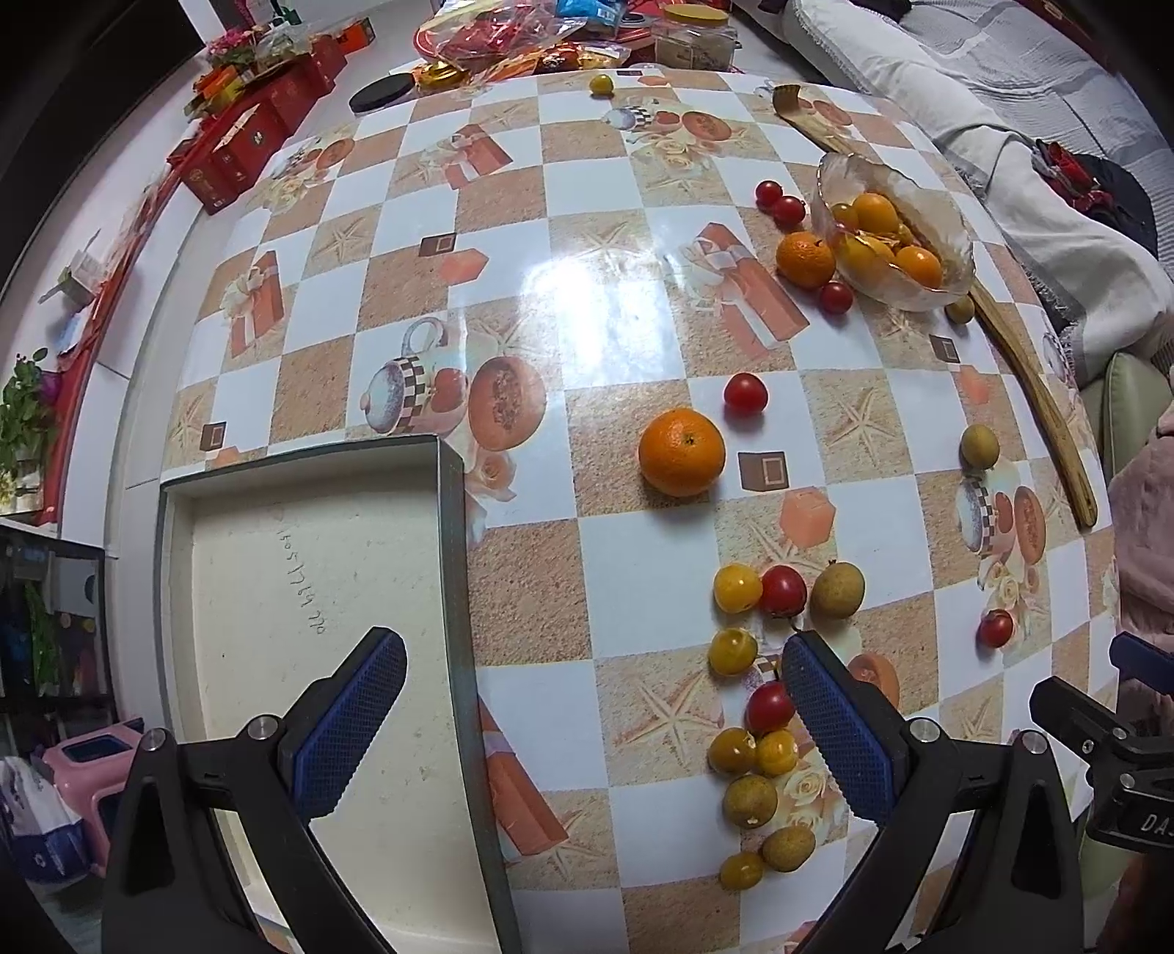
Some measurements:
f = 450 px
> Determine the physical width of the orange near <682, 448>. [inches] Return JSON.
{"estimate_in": 1.5}
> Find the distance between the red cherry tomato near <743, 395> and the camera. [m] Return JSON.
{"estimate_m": 0.206}
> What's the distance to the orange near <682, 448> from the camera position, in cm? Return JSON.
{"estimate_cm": 18.5}
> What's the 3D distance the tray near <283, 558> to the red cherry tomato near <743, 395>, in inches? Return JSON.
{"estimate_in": 10.2}
